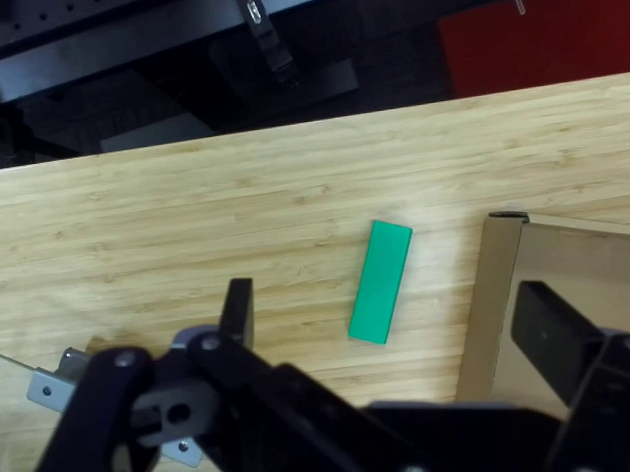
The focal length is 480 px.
how long the green block @ (389, 235) in real life
Roughly is fine. Tell me briefly.
Answer: 0.09 m, roughly.
If I'm looking through this camera, how far away is the green block @ (389, 235)? Roughly is fine. Tell me briefly.
Answer: I'd say 0.36 m.
gripper aperture needed for the green block @ (389, 235)? Roughly is fine. Tell me briefly.
Answer: That'd be about 0.03 m.
